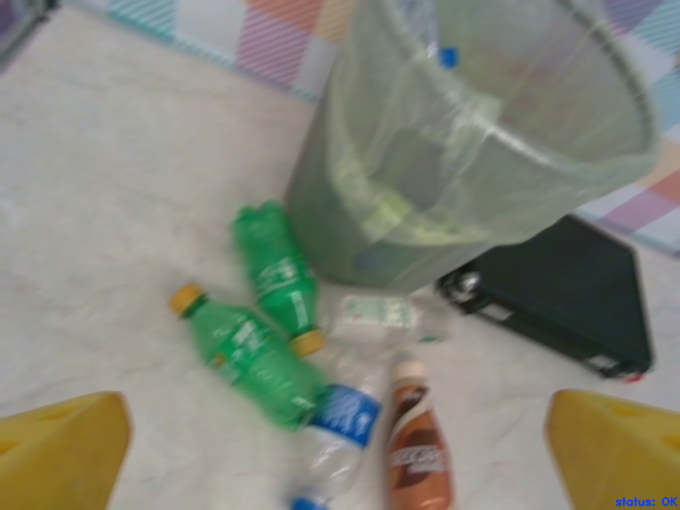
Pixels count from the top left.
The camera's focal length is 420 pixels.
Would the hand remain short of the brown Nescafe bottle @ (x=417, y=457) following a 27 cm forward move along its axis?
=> no
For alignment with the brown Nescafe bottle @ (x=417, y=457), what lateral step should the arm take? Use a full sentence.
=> The lateral offset of the brown Nescafe bottle @ (x=417, y=457) from the gripper fingertips is 7.4 cm right.
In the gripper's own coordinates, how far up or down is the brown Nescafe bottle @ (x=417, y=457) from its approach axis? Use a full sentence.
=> In the gripper frame, the brown Nescafe bottle @ (x=417, y=457)'s up/down displacement from the approach line is 25.4 cm down.
